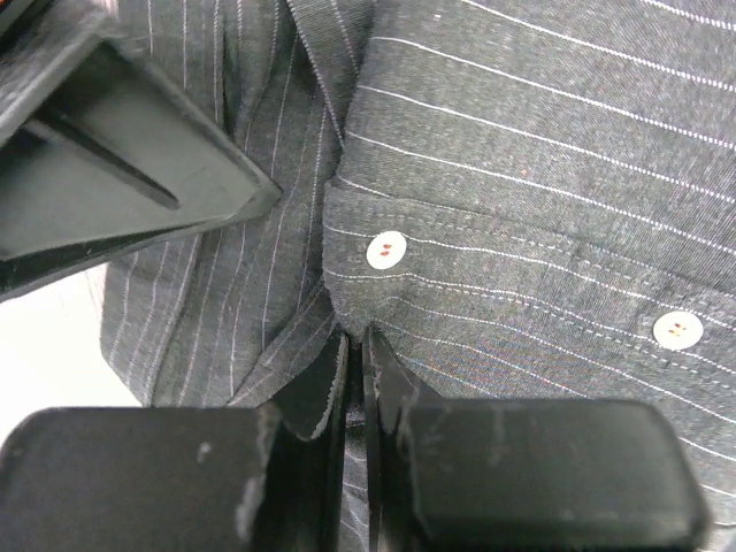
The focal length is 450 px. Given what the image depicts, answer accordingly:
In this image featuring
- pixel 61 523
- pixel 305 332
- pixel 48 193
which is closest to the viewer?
pixel 61 523

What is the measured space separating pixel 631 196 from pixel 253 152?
0.116 meters

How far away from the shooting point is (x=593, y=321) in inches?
5.15

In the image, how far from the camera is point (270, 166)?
0.151 meters

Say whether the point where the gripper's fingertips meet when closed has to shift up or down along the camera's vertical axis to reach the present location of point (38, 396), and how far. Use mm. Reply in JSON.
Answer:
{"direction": "down", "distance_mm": 38}

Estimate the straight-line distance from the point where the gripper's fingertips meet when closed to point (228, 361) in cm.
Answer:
5.8

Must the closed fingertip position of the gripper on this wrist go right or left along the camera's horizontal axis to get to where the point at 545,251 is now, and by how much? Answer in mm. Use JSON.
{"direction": "right", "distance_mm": 54}

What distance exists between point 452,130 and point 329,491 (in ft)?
0.309

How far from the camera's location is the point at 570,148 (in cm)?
12.3

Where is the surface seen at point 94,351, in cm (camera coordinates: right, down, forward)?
(-12.4, 3.3, 20.2)

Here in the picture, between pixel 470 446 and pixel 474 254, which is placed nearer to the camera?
pixel 470 446

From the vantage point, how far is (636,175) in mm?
122

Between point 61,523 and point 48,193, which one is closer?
point 61,523

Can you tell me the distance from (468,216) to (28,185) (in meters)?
0.107

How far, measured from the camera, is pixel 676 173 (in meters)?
0.120

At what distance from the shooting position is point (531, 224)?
12.8cm

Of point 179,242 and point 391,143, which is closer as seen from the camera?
point 391,143

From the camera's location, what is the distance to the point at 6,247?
0.102 meters

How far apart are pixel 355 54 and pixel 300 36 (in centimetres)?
1.7

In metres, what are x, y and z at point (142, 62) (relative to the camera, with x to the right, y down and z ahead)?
(-0.046, -0.043, 0.090)

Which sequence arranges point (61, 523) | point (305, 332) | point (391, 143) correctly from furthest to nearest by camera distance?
1. point (305, 332)
2. point (391, 143)
3. point (61, 523)

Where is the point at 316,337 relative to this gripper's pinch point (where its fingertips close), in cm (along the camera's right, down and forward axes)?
(-1.5, 0.2, 0.8)

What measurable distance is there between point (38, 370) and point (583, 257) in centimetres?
23.4

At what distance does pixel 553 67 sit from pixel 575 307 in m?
0.066

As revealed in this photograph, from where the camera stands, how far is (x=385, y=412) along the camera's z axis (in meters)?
0.078

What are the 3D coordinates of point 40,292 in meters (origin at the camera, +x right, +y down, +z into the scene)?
(-0.142, 0.006, 0.194)

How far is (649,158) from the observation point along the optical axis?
0.396ft
